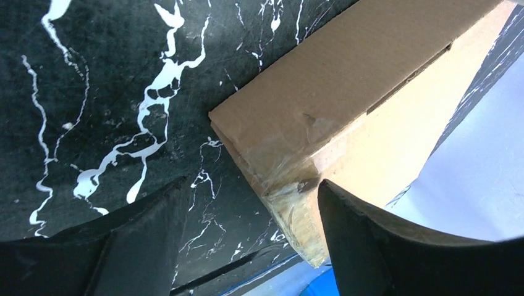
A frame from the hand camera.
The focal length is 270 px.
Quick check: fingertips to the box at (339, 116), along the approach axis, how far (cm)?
1.2 centimetres
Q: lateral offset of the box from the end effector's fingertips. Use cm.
4.2 centimetres right
